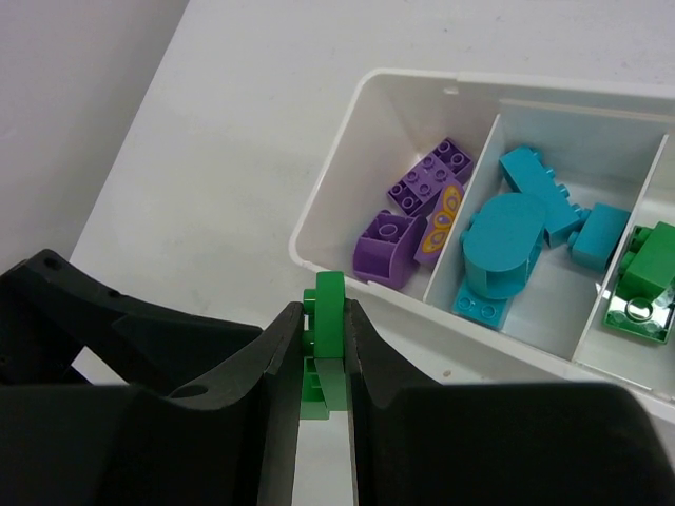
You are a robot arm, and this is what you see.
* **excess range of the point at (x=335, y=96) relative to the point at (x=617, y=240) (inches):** 7.1
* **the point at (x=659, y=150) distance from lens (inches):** 8.1
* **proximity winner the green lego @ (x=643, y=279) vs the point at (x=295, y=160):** green lego @ (x=643, y=279)
